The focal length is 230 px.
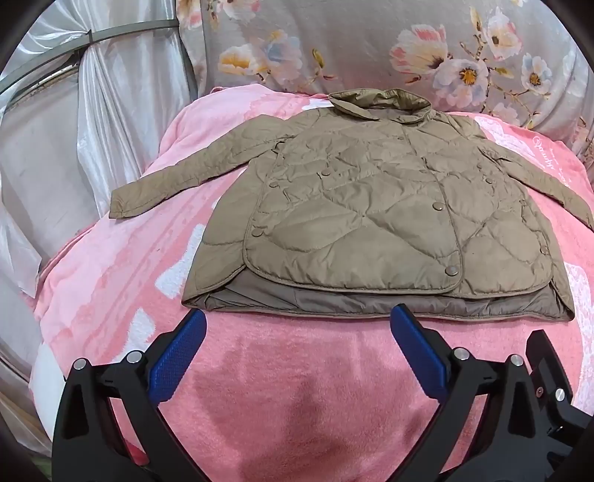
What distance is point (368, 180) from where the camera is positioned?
271 millimetres

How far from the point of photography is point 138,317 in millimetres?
208

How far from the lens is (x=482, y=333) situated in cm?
14.5

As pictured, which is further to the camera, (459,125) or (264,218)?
(459,125)

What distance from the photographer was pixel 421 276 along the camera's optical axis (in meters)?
0.167

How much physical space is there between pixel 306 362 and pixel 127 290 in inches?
9.70

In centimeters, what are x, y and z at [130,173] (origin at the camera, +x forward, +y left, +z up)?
(45.5, 43.0, 17.7)

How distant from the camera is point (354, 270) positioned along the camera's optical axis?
0.592ft

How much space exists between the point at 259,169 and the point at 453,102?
0.669m

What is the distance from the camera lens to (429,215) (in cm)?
21.0

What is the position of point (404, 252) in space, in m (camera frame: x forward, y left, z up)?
(0.185, -0.095, -0.009)

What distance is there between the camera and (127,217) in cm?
35.9

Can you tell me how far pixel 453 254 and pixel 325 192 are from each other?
165mm

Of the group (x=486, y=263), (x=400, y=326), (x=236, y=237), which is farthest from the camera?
(x=236, y=237)

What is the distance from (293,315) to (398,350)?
3.71 inches

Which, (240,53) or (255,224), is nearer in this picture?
(255,224)

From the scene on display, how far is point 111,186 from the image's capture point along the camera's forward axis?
400mm
